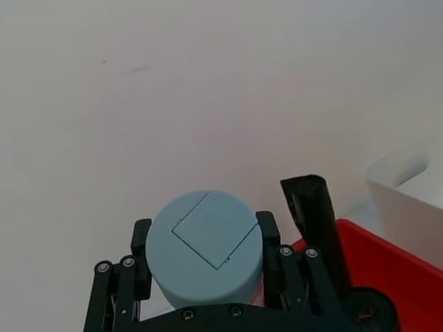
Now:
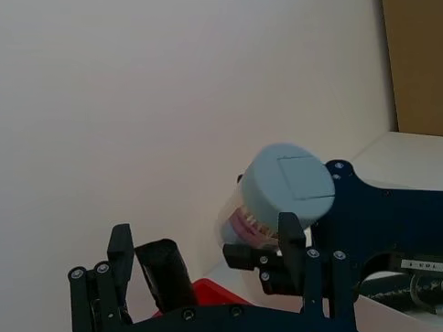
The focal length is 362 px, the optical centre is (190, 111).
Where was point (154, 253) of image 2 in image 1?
[302, 186]
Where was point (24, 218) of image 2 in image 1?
[184, 143]
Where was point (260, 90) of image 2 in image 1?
[415, 38]
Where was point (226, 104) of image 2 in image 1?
[375, 52]
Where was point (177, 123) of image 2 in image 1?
[323, 69]
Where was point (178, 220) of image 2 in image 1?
[315, 164]
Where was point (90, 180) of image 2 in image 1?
[239, 116]
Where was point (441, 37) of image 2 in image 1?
out of view
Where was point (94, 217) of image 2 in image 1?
[241, 150]
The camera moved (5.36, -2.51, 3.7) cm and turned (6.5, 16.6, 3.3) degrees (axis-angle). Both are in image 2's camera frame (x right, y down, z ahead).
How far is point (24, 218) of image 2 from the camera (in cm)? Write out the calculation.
In image 1: (184, 143)
Lens distortion: small
Without the rotation = (184, 143) rotated by (-6.5, -16.6, -3.3) degrees = (78, 191)
Shift in x = 78 - 24 = 54 px
Pixels from centre = 78 - 190 = -112 px
Depth = (focal length · move right - pixels from centre · move ahead) / shift = (362 · 5.36 - (-112) · 3.7) / 54 = (1940.32 - (-414.4)) / 54 = 2354.72 / 54 = 43.6 cm
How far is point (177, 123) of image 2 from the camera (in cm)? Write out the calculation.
In image 1: (323, 69)
Lens distortion: small
Without the rotation = (323, 69) rotated by (-6.5, -16.6, -3.3) degrees = (211, 108)
Shift in x = 211 - 177 = 34 px
Pixels from centre = 211 - 190 = 21 px
Depth = (focal length · move right - pixels from centre · move ahead) / shift = (362 · 5.36 - 21 · 3.7) / 34 = (1940.32 - 77.7) / 34 = 1862.62 / 34 = 54.8 cm
